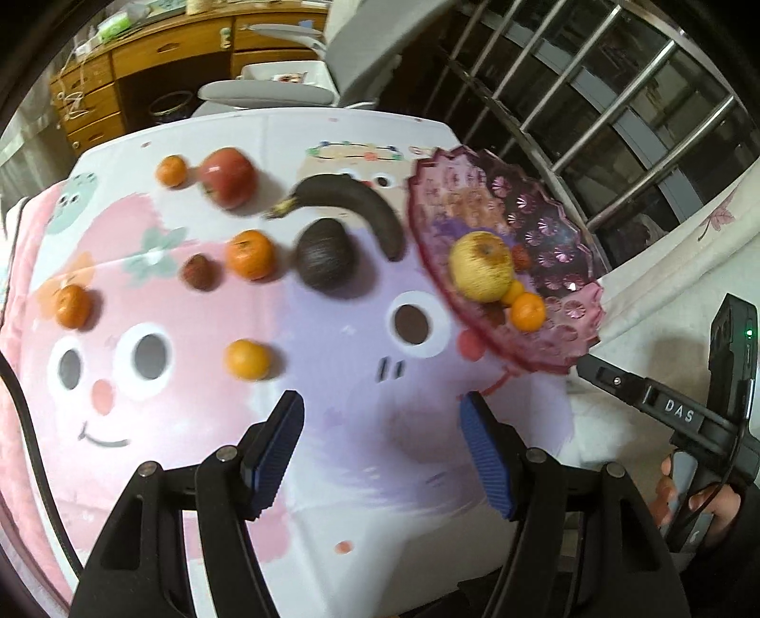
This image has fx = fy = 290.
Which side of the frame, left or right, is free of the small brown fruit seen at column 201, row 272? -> right
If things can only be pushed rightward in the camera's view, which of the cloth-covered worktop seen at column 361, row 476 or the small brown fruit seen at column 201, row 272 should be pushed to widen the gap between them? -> the cloth-covered worktop
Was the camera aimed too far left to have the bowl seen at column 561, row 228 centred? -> yes
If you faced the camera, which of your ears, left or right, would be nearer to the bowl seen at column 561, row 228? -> left
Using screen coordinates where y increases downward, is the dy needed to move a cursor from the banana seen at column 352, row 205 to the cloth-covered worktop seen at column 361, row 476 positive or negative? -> positive
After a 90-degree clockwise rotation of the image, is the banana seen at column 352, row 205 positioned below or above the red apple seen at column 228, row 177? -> below
